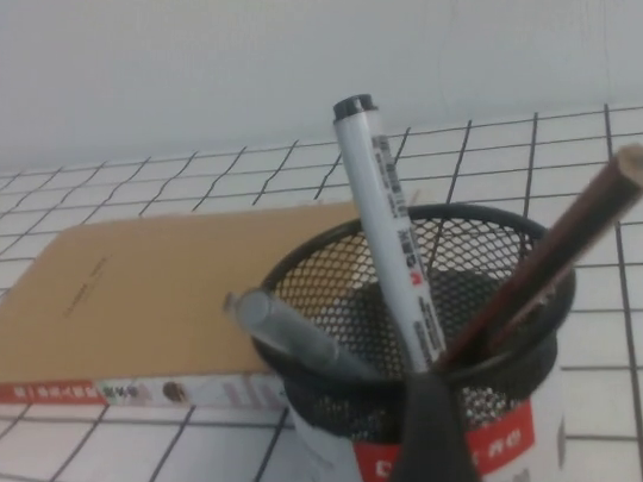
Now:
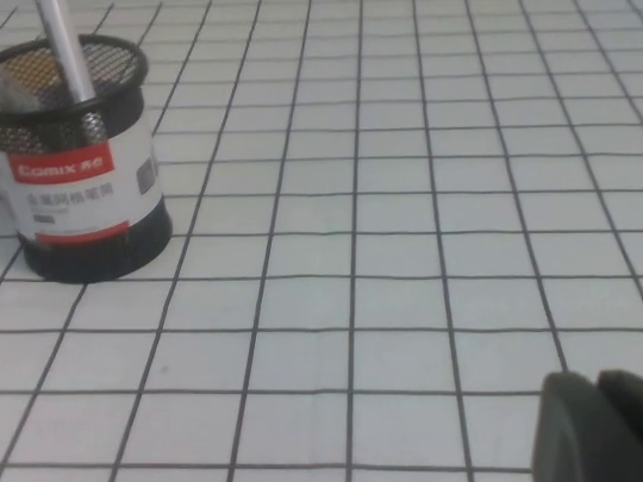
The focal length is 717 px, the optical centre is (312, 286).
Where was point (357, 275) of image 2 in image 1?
out of view
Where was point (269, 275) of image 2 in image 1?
out of view
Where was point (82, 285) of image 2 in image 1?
out of view
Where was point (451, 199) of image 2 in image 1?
out of view
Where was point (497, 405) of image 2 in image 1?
out of view
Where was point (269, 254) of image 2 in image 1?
out of view
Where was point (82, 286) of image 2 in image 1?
out of view
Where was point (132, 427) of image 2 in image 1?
out of view
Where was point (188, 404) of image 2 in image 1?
out of view
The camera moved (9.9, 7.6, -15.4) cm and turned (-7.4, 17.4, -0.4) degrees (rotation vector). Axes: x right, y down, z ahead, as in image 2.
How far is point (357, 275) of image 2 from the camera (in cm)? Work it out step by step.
Same point in image 1: out of view, so can't triangulate
Depth ~ 37.8 cm
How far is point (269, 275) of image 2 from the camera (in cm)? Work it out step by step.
Same point in image 1: out of view, so can't triangulate
Depth ~ 38.2 cm
